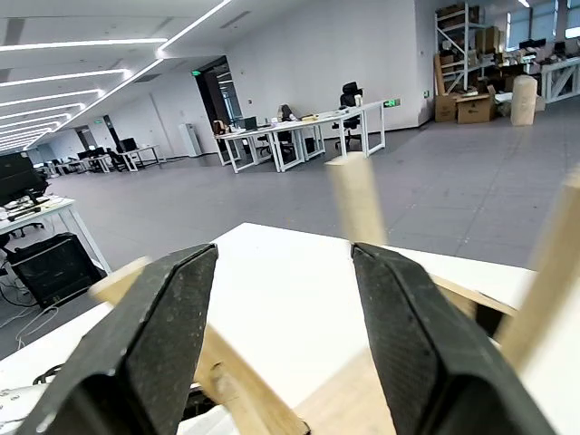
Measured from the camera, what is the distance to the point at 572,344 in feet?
0.92

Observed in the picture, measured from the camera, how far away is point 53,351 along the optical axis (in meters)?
0.49

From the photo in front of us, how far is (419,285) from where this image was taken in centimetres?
6.5

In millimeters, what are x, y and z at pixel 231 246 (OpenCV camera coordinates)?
(-136, 31, 665)

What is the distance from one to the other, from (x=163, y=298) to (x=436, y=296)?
0.203 ft

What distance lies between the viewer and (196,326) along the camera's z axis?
8.0 cm

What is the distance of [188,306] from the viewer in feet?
0.25

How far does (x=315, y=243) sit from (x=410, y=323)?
52.0 centimetres

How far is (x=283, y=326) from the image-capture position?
0.40m

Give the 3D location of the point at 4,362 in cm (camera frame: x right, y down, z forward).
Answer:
(-52.4, 23.6, 49.4)

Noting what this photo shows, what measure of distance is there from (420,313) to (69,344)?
2.073 feet

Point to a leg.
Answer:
(354, 204)

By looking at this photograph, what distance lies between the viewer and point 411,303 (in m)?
0.06

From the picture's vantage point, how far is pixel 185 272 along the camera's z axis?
2.93 inches

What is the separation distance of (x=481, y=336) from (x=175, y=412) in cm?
7.1
